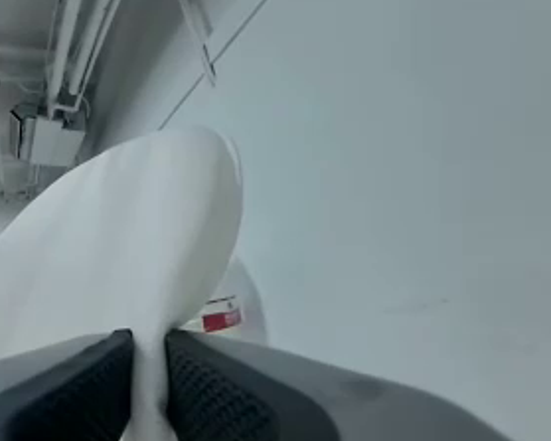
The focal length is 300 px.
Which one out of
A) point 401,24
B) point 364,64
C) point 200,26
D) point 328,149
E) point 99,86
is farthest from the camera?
point 99,86

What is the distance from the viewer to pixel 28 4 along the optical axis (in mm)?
1509

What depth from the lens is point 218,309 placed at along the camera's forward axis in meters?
1.016

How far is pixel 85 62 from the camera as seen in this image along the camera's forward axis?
153.9cm

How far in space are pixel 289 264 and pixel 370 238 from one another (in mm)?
290

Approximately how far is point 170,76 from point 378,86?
1.231 m

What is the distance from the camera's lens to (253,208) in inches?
43.87

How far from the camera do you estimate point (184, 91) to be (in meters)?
1.420

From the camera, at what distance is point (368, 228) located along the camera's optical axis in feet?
2.711

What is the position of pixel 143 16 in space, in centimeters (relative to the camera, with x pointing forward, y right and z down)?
(178.5, -87.6, -154.8)

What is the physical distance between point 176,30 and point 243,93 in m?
0.804

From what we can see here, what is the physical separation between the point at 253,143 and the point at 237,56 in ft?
1.249

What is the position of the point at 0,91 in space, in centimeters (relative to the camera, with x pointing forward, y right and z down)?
(198.6, -271.4, -135.1)

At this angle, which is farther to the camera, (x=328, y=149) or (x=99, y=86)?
(x=99, y=86)

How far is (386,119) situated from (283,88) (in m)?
0.378

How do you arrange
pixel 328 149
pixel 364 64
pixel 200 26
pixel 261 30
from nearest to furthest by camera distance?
pixel 364 64 < pixel 328 149 < pixel 261 30 < pixel 200 26

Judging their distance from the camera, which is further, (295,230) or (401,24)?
(295,230)

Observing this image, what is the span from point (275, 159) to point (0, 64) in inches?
110.24

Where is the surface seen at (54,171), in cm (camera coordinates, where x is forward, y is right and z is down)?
(356.8, -325.4, -72.5)

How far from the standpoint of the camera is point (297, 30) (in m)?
0.917

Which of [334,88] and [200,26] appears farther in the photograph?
[200,26]

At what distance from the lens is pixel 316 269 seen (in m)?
0.942

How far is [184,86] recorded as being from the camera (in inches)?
55.79
